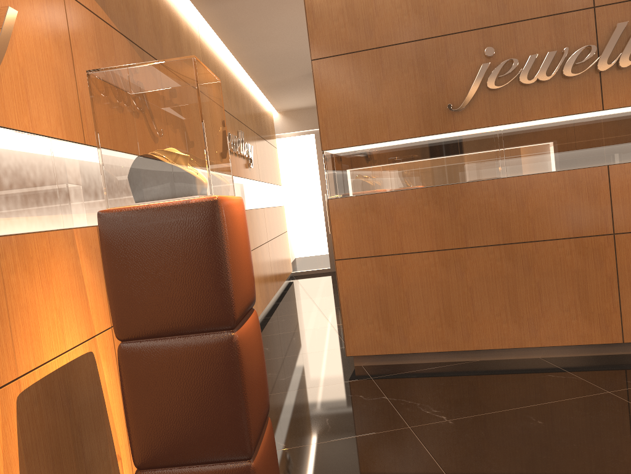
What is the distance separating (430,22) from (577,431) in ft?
10.0

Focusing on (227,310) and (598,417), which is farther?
(598,417)

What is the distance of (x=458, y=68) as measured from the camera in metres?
4.24

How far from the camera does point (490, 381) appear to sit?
3949 millimetres

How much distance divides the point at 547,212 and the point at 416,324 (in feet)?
4.42

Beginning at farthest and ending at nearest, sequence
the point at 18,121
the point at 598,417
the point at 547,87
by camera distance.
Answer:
1. the point at 547,87
2. the point at 598,417
3. the point at 18,121

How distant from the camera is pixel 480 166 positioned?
4.27 m

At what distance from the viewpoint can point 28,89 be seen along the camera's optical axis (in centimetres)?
225

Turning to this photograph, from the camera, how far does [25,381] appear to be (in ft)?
6.59

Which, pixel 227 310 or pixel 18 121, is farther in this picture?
pixel 18 121

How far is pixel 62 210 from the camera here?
2421 millimetres

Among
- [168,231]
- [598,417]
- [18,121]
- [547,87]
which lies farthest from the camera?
[547,87]

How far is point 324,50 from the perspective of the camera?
447cm

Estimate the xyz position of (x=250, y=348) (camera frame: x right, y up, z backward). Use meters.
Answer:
(-0.25, -0.43, -2.09)

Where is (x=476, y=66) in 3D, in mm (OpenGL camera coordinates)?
(1236, 1312, -4208)

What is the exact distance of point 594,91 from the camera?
4.03m

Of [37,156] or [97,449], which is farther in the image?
[97,449]

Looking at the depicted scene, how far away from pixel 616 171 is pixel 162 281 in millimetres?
3531

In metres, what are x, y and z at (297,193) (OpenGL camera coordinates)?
(-0.36, 0.88, -11.07)

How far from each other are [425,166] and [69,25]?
8.94 feet

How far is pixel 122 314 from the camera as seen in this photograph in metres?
1.98

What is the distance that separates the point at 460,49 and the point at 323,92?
1.12 m

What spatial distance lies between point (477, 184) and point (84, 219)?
292cm
